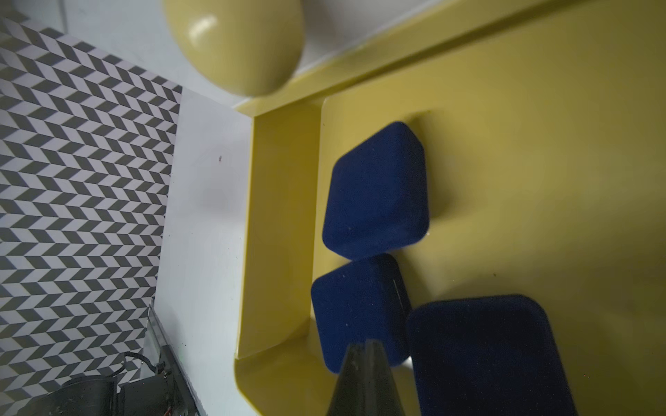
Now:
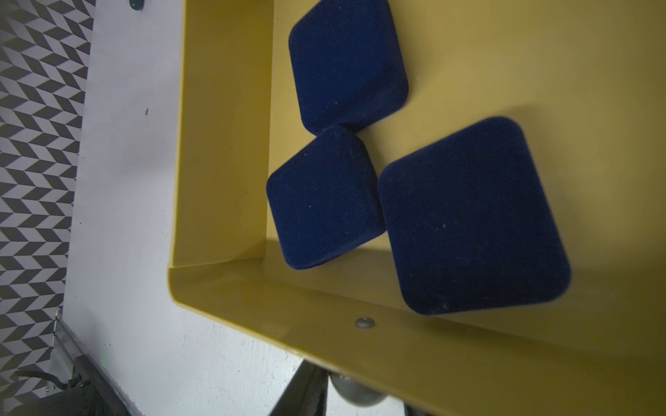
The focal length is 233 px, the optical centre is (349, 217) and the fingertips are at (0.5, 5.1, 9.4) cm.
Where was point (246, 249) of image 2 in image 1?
[294, 329]
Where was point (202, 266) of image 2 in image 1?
[260, 352]
